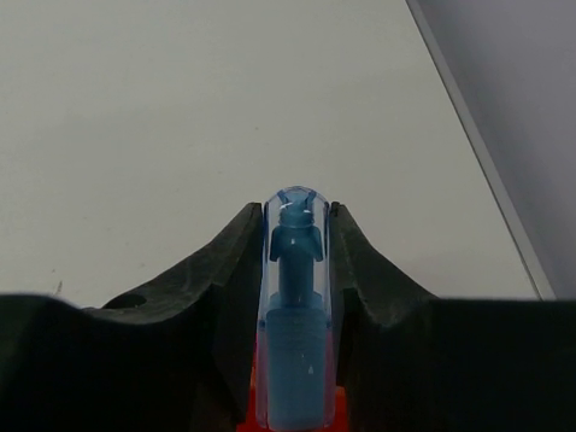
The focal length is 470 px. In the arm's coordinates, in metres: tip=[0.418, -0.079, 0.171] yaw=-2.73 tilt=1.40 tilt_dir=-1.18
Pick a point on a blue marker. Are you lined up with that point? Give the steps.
Blue marker: pixel (294, 363)
Spot straight below the gripper: (295, 216)
Error right in the picture ≈ 0.001 m
Error up in the picture ≈ -0.043 m
Picture right, in the arm's axes = (cos(yaw), sin(yaw)) = (cos(-2.73), sin(-2.73)) = (-0.916, -0.400)
Picture up, in the arm's axes = (-sin(yaw), cos(yaw)) = (0.400, -0.916)
Move = error right × picture right + error up × picture up = 0.001 × (-0.916, -0.400) + (-0.043) × (0.400, -0.916) = (-0.018, 0.039) m
Target = tip + move = (0.418, -0.079) + (-0.018, 0.039) = (0.400, -0.040) m
Distance to move = √((-0.018)² + 0.039²) = 0.043 m
Lined up (within 0.02 m)? 0.043 ≥ 0.02, so no
